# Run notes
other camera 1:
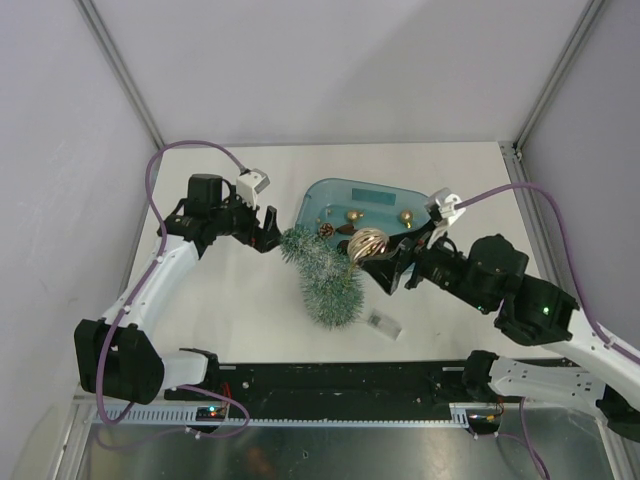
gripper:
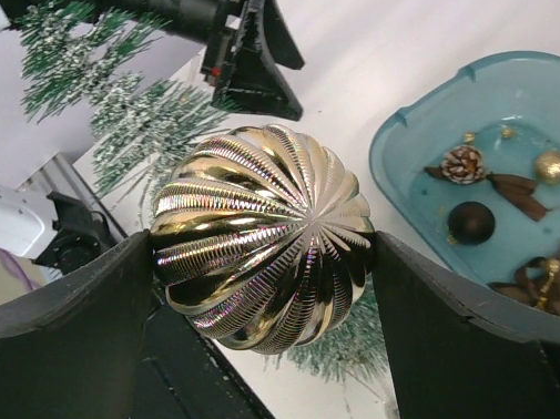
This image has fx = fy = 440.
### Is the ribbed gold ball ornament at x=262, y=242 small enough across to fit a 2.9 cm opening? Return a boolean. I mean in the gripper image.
false

